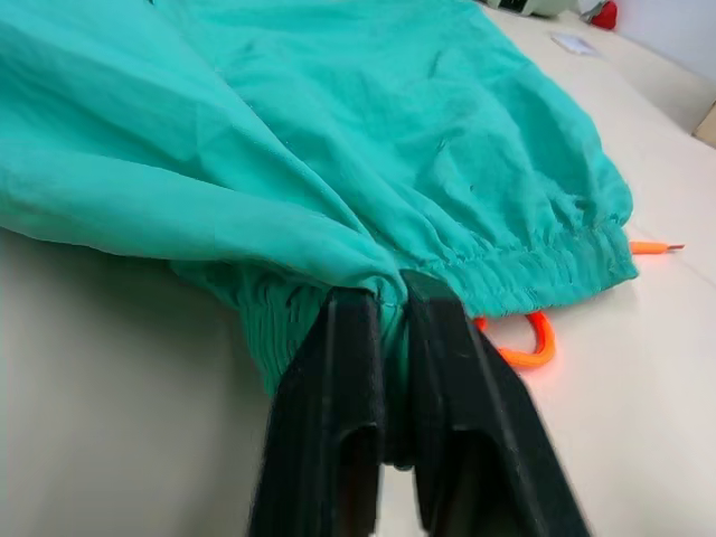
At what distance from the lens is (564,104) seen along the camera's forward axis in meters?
0.25

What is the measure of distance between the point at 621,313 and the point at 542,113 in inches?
4.74

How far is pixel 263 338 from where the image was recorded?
11.8 cm

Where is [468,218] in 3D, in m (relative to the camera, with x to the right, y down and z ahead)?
(0.040, -0.017, 0.166)

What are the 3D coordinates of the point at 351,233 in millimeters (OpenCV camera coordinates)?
(-2, -6, 91)

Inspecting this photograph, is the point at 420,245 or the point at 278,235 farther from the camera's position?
the point at 420,245

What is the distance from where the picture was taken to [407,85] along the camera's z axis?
25.7 cm

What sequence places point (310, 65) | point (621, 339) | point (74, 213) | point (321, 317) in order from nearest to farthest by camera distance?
point (321, 317)
point (74, 213)
point (621, 339)
point (310, 65)

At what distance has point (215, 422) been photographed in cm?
12.2

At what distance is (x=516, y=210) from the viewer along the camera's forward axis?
0.576 ft

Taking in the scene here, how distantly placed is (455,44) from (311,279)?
0.29m

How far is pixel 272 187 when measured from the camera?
0.416ft

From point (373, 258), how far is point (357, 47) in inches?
9.87

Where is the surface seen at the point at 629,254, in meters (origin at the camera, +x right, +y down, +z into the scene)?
(0.115, -0.004, 0.187)

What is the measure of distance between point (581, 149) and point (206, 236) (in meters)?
0.19

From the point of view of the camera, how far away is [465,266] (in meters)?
0.15

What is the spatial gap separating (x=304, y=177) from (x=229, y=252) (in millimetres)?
39

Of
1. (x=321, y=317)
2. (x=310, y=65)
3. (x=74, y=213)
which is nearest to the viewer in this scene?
(x=321, y=317)

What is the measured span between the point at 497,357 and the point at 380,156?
0.497 feet

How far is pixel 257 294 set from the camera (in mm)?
116

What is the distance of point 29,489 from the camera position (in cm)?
10.4

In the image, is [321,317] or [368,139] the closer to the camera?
[321,317]
